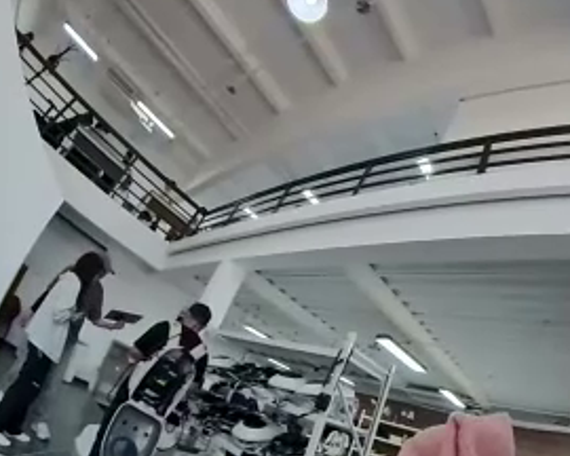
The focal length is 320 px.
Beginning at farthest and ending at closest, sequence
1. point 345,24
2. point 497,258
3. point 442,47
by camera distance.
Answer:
point 345,24 → point 442,47 → point 497,258

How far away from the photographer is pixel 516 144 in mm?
2338

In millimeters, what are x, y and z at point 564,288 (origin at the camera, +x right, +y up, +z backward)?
(2230, -386, -1886)

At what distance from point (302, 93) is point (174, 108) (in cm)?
347.8

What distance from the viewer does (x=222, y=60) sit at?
22.762 ft

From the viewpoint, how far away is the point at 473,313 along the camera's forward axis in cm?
288.1

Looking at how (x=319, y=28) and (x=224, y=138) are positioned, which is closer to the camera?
(x=319, y=28)

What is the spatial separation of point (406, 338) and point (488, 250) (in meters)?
2.68

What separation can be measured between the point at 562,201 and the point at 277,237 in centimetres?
261.7

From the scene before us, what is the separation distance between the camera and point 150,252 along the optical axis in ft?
19.05

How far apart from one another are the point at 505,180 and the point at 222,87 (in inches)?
274.96

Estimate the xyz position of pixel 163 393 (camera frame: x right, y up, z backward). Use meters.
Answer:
(-0.863, -1.012, -2.022)

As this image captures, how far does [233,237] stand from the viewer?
164.41 inches

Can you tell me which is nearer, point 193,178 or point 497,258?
point 497,258

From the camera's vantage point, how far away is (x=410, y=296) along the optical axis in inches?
128.06

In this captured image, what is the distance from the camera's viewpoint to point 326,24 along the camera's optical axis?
219.97 inches

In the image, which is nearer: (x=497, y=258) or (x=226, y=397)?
(x=497, y=258)

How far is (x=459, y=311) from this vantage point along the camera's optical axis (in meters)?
2.99

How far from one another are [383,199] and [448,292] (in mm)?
1276

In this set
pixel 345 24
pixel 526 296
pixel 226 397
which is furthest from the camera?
pixel 345 24

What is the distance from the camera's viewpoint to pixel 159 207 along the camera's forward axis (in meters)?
6.21

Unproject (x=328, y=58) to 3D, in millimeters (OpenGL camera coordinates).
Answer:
(594, 3127, -5904)

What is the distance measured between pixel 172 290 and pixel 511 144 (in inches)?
247.87
